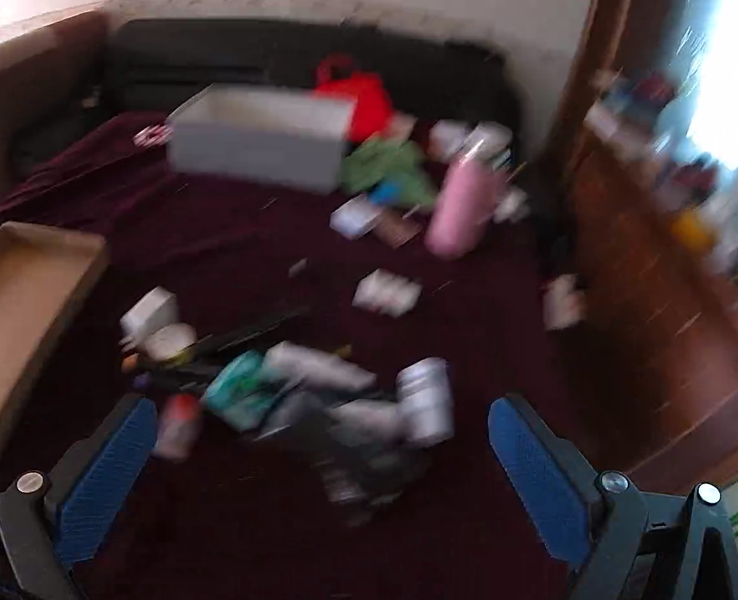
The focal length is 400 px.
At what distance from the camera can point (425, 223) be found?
551mm

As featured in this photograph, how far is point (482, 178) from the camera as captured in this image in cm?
44.8

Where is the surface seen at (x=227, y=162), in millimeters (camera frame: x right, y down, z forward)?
(-207, -204, 536)

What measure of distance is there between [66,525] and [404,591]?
0.260 metres

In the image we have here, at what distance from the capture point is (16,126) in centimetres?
95.2

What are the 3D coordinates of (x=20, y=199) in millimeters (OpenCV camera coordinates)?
(-507, -147, 401)

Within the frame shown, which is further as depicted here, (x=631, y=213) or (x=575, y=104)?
(x=575, y=104)

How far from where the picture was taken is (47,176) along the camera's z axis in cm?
44.3

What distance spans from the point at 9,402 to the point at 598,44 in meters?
1.868

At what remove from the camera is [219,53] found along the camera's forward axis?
1239mm

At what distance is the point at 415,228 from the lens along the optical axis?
1.751ft

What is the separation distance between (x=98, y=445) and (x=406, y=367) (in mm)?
321

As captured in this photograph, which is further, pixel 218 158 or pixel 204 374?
pixel 218 158

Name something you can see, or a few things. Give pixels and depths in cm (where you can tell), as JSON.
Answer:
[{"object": "cardboard tray", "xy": [0, 327], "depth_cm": 27.6}, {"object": "wooden sideboard", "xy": [663, 327]}, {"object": "teal packet", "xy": [239, 385], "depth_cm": 27.8}, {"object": "pink bottle", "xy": [461, 198], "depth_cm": 47.9}, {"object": "red bag", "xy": [354, 95]}, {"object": "grey box", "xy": [258, 140], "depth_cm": 51.1}]

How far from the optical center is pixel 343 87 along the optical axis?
1175 millimetres

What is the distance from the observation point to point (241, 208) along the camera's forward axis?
0.492 metres

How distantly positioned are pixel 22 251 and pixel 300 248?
36.2 cm

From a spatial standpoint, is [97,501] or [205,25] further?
[205,25]
